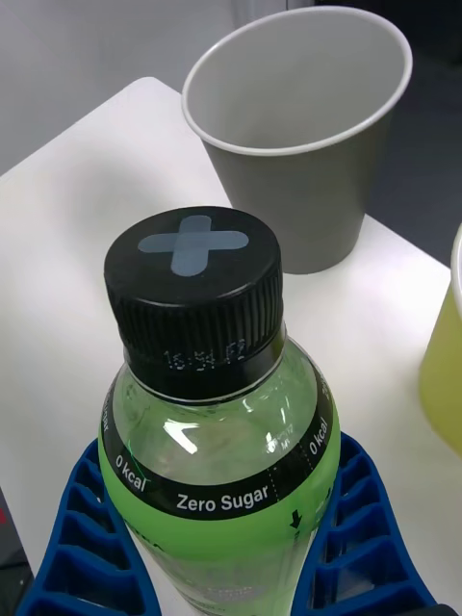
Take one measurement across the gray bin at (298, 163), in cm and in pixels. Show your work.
Real size ≈ 19.3 cm
Edge pixels: (182, 95), (374, 158)
Size in the image = √((374 − 182)² + (158 − 95)²) = 202 px
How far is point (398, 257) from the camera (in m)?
0.489
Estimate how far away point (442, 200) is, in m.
1.347
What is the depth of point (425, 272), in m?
0.471
